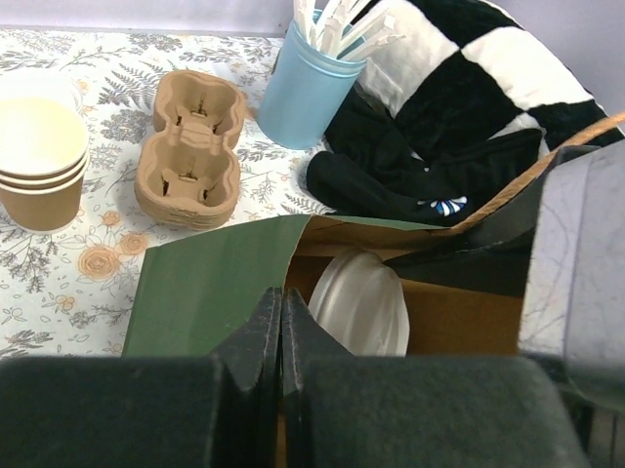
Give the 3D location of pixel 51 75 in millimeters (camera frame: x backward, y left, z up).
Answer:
(-521, 337, 205)

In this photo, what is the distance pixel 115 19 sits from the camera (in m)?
0.612

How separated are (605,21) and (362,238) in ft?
2.547

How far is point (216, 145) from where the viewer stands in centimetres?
48.5

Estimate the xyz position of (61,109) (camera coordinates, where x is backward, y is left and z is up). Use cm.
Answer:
(-36.1, 22.4, 11.1)

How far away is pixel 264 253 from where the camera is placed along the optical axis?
161 mm

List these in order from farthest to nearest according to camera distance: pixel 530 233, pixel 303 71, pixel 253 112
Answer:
pixel 253 112, pixel 303 71, pixel 530 233

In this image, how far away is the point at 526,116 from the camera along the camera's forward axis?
0.558 metres

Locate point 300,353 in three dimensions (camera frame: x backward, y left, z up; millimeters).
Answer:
(-85, 3, -24)

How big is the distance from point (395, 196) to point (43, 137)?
0.396 m

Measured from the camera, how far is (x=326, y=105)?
572mm

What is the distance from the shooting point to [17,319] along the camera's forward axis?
0.364 meters

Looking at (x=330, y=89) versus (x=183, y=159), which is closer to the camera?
(x=183, y=159)

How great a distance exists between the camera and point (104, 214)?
0.451 m

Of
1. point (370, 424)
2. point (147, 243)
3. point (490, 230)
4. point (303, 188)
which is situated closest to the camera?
point (370, 424)

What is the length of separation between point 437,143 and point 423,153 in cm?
2.6

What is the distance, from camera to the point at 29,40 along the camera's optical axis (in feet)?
1.760

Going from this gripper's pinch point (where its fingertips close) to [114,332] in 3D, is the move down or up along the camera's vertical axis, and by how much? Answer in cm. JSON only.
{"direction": "down", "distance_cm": 7.5}

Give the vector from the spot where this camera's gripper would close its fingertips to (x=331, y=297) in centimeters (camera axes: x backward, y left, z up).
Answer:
(-3.5, -1.8, -0.7)

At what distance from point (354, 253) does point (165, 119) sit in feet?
1.147

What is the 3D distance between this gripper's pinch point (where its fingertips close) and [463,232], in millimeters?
82

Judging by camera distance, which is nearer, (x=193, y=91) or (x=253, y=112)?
(x=193, y=91)

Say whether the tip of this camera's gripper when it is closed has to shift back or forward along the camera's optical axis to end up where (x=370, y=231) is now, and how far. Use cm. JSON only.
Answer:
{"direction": "forward", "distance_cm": 4.0}

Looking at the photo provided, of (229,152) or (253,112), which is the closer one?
(229,152)

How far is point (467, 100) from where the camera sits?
0.599 meters

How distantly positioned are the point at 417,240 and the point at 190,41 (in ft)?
2.023

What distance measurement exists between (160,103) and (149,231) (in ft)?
0.486
